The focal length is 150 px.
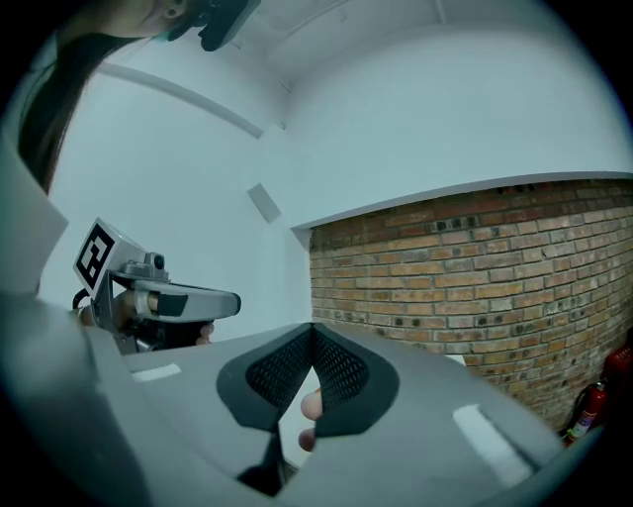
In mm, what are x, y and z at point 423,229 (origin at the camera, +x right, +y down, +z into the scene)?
(482, -97, 579)

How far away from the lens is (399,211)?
2.137 ft

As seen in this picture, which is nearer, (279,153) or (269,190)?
(269,190)

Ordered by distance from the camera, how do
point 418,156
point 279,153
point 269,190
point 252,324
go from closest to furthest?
point 418,156, point 252,324, point 269,190, point 279,153

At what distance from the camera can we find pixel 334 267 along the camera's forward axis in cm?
83.8

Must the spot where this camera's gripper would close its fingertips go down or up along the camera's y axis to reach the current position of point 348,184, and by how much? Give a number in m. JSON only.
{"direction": "up", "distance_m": 0.369}

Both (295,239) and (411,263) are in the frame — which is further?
(295,239)

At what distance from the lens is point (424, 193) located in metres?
0.48

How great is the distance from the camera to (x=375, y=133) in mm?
598

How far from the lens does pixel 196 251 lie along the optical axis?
1.920ft

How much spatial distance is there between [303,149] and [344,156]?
1.178 ft

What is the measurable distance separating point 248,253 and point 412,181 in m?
0.85

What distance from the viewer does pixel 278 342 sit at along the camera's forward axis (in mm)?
77

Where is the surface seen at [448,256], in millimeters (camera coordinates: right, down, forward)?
(558, 26, 505)

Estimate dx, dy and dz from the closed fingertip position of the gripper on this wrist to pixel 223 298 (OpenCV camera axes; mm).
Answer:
(-84, -6, 22)

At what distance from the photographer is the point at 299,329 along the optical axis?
9.6cm

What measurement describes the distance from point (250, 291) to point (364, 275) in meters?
0.60

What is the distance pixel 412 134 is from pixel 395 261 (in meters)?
0.59

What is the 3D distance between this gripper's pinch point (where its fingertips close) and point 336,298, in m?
0.74

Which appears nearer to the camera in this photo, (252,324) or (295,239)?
(252,324)

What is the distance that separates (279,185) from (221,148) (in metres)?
0.44

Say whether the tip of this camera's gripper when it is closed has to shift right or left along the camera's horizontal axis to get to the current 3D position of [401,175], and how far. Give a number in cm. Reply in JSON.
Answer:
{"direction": "right", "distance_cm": 35.4}

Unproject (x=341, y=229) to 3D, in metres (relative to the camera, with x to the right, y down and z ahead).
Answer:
(0.146, -0.124, 0.837)

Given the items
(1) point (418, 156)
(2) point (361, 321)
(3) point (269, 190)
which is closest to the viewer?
(1) point (418, 156)

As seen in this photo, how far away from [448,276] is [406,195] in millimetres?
383

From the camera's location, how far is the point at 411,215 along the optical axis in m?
0.61

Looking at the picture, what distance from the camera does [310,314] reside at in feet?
2.91
